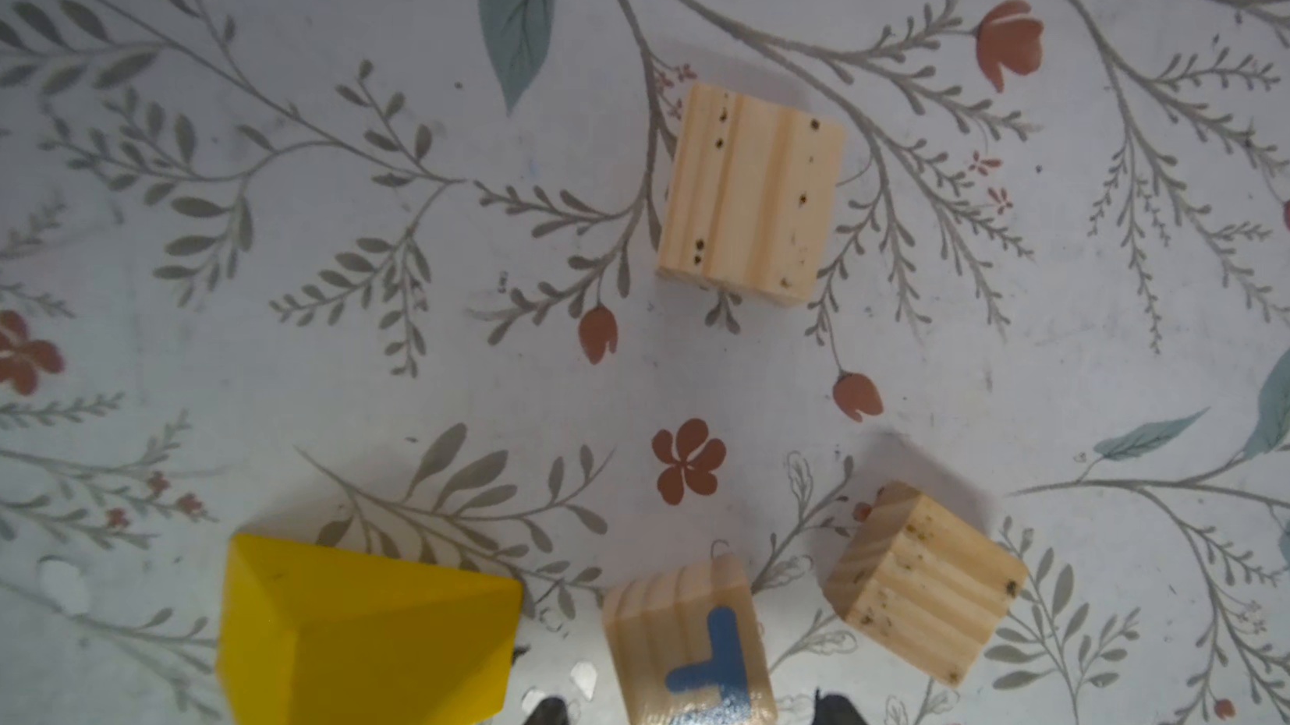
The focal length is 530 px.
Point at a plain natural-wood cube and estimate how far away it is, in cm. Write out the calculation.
Location: (926, 581)
Edges: (883, 646), (964, 521)
Apparent size = √((964 − 883)² + (646 − 521)²) = 149 px
True size ≈ 2.9 cm
Depth = focal length × true size / apparent size = 530 × 2.9 / 149 = 10.3 cm
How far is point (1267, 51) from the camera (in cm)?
11.5
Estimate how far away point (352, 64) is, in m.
0.098
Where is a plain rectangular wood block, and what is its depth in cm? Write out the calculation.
Location: (751, 192)
Edges: (672, 176), (833, 214)
Apparent size = √((833 − 672)² + (214 − 176)²) = 165 px
True size ≈ 3.0 cm
Depth = focal length × true size / apparent size = 530 × 3.0 / 165 = 9.6 cm
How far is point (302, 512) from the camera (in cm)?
10.7
